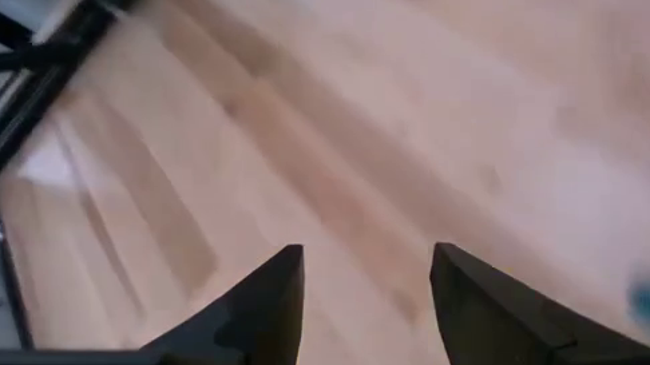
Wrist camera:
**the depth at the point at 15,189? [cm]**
64.7 cm

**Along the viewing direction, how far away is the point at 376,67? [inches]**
14.1 in

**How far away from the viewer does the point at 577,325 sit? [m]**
0.064 m

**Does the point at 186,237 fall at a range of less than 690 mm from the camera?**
Yep

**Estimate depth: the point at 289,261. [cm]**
9.3 cm

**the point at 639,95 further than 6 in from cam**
Yep

